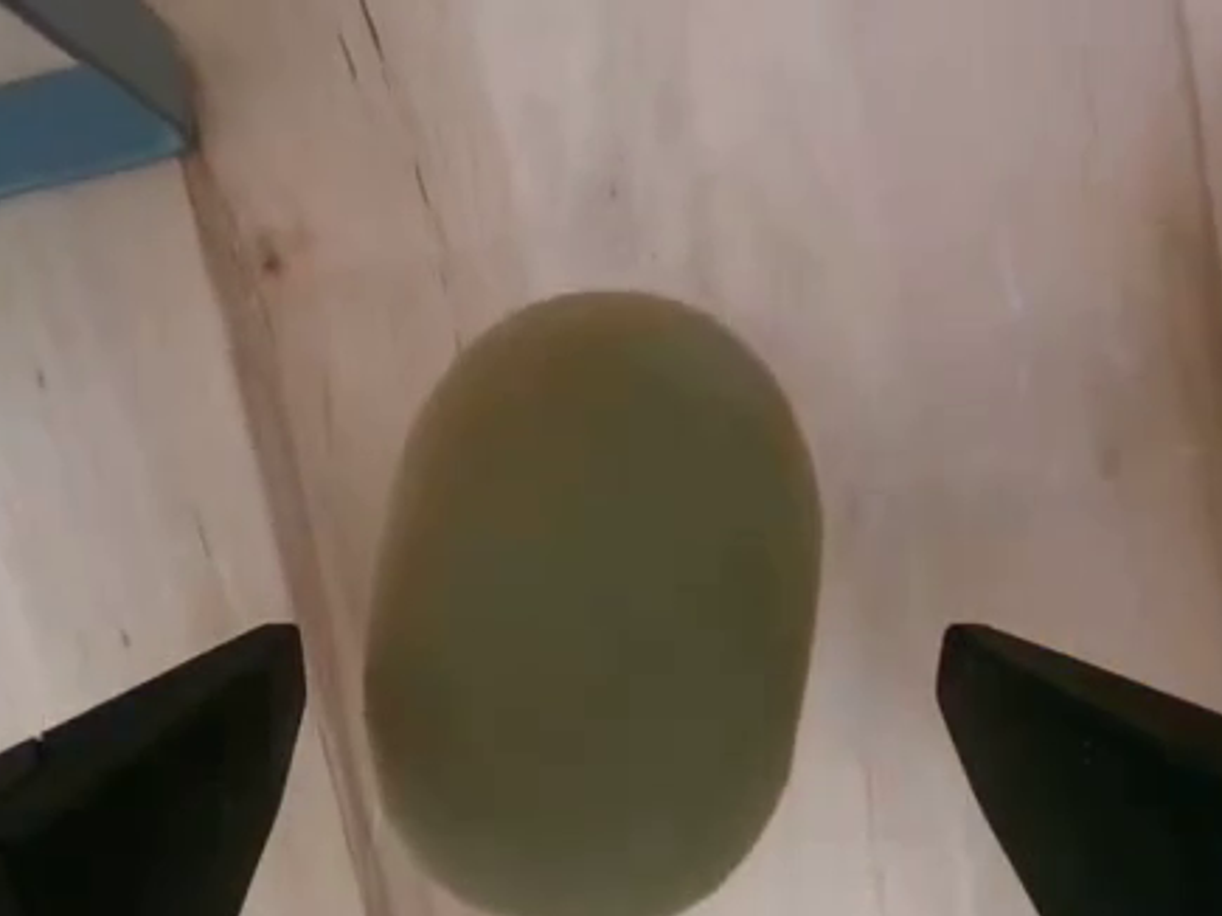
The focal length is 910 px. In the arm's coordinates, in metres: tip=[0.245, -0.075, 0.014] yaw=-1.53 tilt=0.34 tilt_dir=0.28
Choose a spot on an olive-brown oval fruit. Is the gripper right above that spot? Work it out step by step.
Olive-brown oval fruit: at (599, 560)
Going straight down, the gripper lands at: (631, 672)
Gap right in the image ≈ -0.003 m
Gap up in the image ≈ 0.015 m
Image right, in the arm's axes = (cos(yaw), sin(yaw)) = (cos(-1.53), sin(-1.53)) = (0.041, -0.999)
Image up, in the arm's axes = (-sin(yaw), cos(yaw)) = (0.999, 0.041)
Move = gap right * image right + gap up * image up = -0.003 * (0.041, -0.999) + 0.015 * (0.999, 0.041) = (0.015, 0.004) m
Target = tip + move = (0.245, -0.075) + (0.015, 0.004) = (0.260, -0.071) m
Length of the move = sqrt(0.015^2 + 0.004^2) = 0.016 m
Lined up (within 0.02 m)? 0.016 < 0.02, so yes
